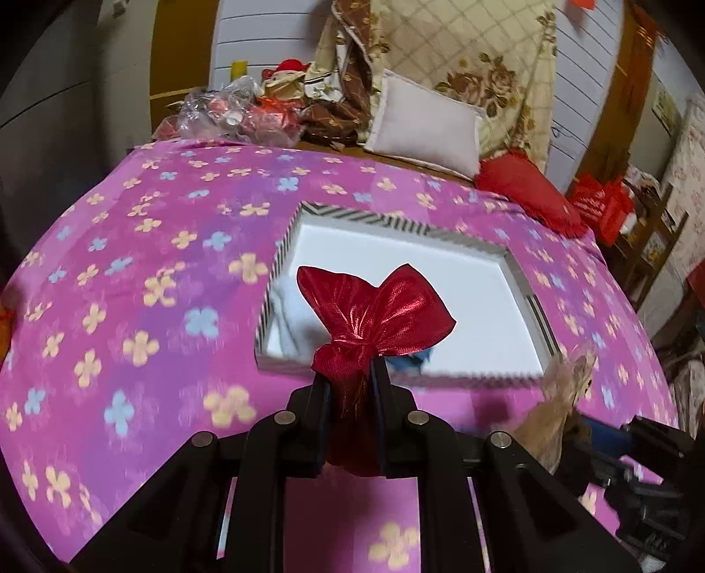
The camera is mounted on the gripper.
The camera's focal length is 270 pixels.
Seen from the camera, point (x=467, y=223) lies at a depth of 48.0 cm.
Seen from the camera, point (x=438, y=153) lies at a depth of 76.3 cm.
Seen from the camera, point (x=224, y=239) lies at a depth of 32.5 cm.
